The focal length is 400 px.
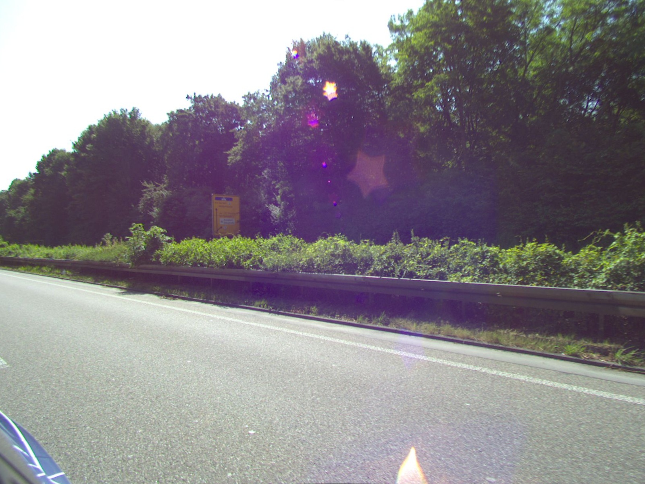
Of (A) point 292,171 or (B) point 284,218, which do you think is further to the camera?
(B) point 284,218

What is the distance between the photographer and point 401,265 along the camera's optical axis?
7517 millimetres

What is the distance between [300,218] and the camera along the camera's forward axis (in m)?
35.7

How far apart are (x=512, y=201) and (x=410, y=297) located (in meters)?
17.7

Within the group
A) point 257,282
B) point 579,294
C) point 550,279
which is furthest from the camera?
point 257,282

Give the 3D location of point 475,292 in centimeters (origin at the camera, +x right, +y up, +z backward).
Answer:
(243, -78, -625)

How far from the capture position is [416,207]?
2725cm

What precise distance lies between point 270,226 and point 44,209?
6146 cm

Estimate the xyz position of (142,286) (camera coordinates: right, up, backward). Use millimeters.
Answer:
(-6058, -1472, -13906)

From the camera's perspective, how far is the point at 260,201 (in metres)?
45.0

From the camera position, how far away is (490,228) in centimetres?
2318

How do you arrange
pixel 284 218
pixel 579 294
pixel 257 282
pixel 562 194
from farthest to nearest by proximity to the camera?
pixel 284 218 → pixel 562 194 → pixel 257 282 → pixel 579 294

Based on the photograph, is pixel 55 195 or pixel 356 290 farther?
pixel 55 195

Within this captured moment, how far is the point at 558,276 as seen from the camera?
6.05 m

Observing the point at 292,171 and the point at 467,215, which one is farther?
the point at 292,171

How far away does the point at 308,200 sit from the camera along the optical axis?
125 feet

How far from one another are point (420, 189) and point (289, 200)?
18819 millimetres

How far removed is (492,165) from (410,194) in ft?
20.0

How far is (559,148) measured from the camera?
914 inches

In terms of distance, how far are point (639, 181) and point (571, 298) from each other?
17.3 m

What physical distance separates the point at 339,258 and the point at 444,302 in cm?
250

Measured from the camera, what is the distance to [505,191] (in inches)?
913

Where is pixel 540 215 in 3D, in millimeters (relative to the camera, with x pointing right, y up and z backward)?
(11646, 1380, -20858)
